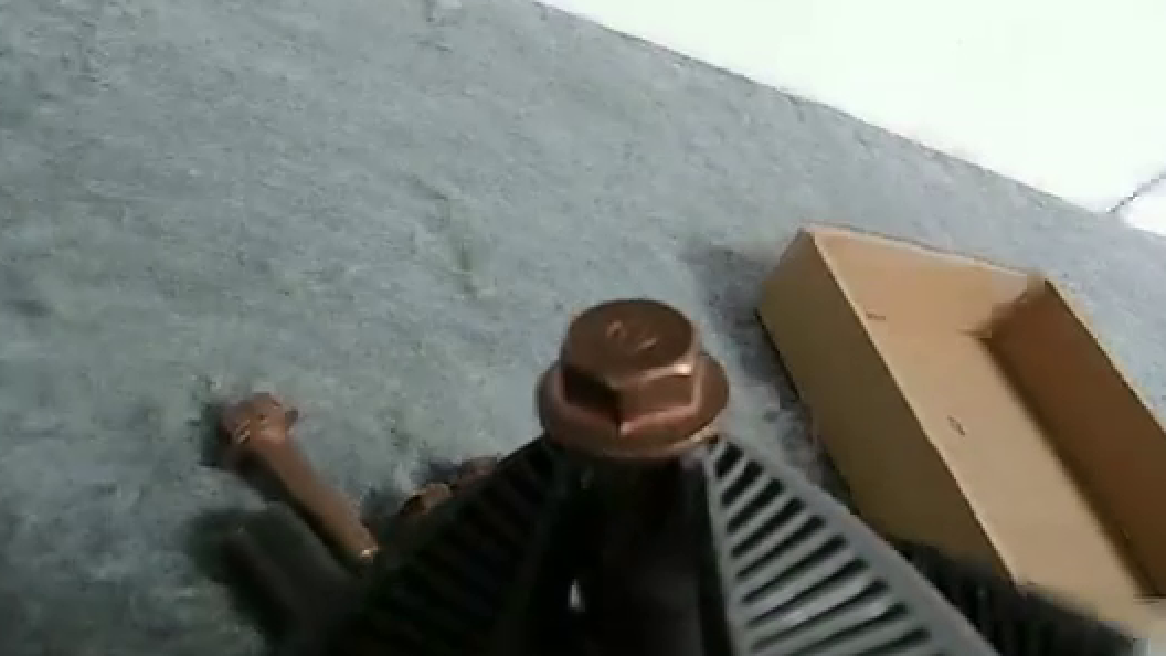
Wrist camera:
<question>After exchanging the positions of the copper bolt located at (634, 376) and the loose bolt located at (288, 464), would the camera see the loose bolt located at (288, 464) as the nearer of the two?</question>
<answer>Yes.</answer>
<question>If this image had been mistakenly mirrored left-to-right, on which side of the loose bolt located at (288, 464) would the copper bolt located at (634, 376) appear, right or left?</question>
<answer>Left.</answer>
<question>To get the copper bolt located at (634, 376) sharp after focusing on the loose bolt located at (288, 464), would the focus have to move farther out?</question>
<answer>No.</answer>
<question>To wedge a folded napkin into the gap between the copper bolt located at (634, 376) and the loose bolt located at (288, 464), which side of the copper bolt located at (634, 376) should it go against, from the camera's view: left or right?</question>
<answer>Left.</answer>
